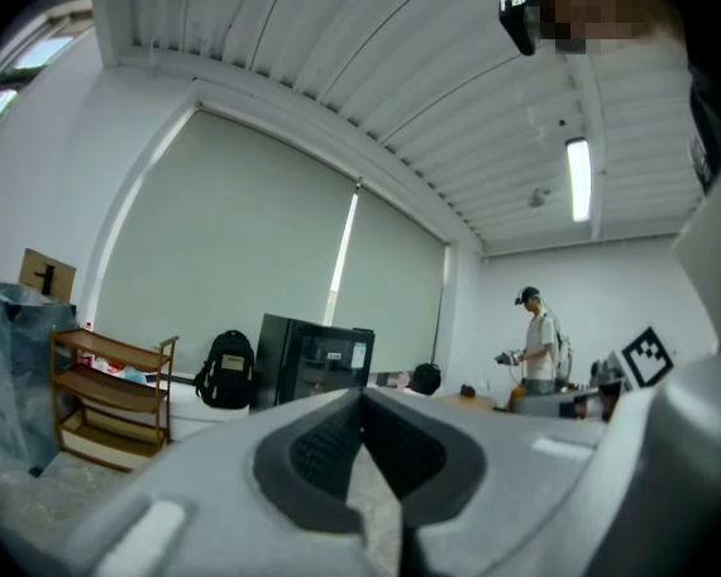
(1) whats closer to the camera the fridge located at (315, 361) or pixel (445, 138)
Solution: the fridge located at (315, 361)
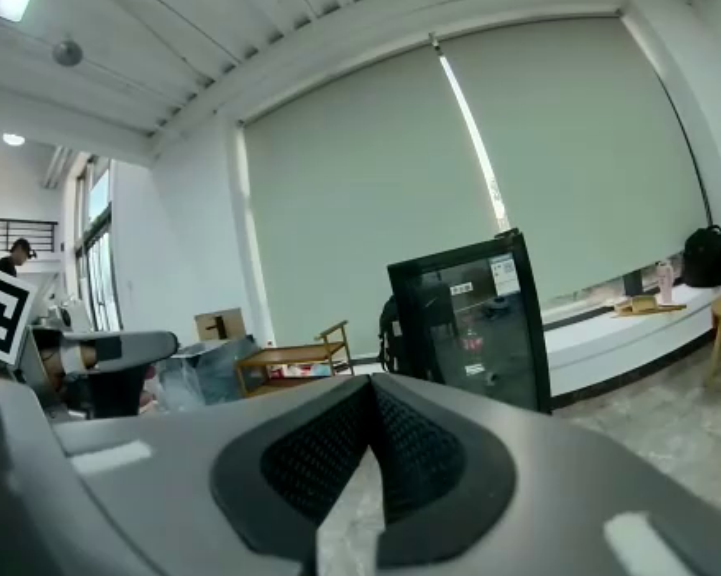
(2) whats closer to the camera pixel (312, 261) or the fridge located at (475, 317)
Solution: the fridge located at (475, 317)
